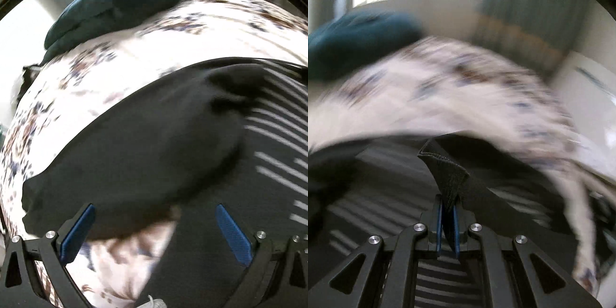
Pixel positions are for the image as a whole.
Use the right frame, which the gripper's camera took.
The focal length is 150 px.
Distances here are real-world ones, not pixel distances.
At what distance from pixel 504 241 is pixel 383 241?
6.1 centimetres

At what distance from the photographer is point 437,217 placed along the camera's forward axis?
78mm

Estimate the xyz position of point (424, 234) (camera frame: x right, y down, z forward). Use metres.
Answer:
(-0.019, 0.042, 0.065)

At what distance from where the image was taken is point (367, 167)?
0.136 metres

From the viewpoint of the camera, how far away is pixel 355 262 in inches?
1.44

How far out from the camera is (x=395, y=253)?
4.7 cm

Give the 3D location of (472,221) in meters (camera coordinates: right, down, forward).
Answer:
(0.007, 0.038, 0.076)

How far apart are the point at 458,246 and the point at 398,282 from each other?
0.034 m

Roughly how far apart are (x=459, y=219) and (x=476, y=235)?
0.016m

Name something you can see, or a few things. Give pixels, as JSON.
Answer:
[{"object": "dark teal cloth", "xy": [349, 47]}]

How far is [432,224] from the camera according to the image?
0.237ft

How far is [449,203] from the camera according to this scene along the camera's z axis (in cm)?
9.4

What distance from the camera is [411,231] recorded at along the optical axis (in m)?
0.064

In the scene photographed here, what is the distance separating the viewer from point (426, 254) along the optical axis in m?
0.057
